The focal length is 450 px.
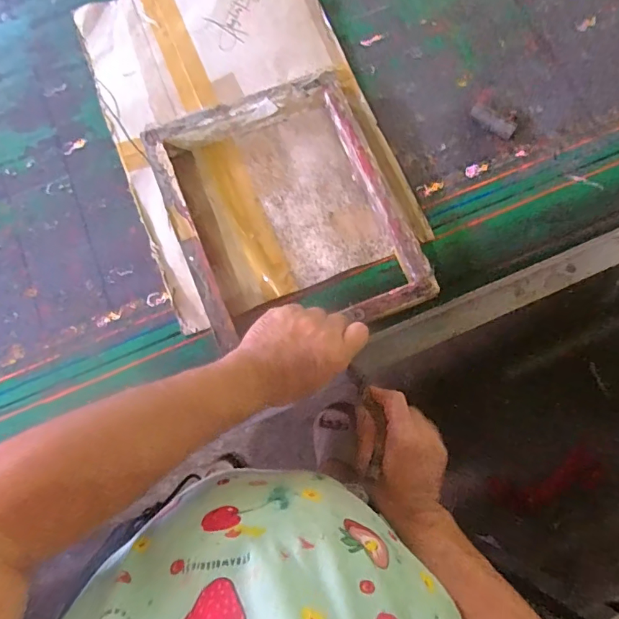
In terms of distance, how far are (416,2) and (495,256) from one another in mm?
427

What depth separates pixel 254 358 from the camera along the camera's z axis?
0.431 m

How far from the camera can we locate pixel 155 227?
1.948 ft

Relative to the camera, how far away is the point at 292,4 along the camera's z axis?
67.0 centimetres

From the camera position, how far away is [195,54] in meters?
0.663

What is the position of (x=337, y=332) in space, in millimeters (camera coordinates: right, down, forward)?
(29, 24, 462)

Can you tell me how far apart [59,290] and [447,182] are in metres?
0.528

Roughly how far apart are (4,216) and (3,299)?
0.117m

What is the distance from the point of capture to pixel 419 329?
21.73 inches

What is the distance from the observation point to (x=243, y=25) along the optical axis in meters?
0.669

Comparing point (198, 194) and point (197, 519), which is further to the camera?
point (198, 194)

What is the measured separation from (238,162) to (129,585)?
1.645 ft

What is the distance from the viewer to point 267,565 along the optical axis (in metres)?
0.298

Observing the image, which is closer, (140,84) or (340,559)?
(340,559)

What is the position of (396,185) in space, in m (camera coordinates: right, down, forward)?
(0.114, -0.163, 0.599)

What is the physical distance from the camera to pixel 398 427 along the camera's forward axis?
1.538 feet

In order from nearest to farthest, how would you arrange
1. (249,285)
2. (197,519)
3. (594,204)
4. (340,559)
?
(340,559)
(197,519)
(249,285)
(594,204)

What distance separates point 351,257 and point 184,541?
1.222 feet

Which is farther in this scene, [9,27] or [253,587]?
[9,27]

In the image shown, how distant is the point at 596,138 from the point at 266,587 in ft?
2.293

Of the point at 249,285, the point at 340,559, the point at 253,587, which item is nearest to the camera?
the point at 253,587

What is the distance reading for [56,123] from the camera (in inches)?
25.23

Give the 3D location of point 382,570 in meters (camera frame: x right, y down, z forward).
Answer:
(0.055, 0.196, 0.334)
